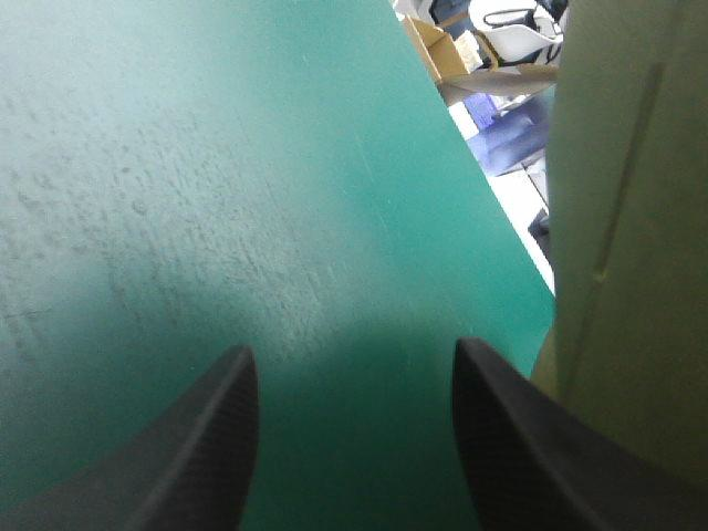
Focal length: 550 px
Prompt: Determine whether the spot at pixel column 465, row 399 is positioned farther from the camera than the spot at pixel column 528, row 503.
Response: yes

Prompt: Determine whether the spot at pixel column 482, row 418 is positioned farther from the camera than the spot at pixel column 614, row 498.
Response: yes

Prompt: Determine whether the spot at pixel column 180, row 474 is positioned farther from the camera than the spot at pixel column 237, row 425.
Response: no

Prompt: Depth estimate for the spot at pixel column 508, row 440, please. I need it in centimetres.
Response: 8.5

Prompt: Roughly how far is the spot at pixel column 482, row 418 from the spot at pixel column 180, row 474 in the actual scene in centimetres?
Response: 5.2

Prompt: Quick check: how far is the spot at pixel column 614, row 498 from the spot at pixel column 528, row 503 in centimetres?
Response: 1.6

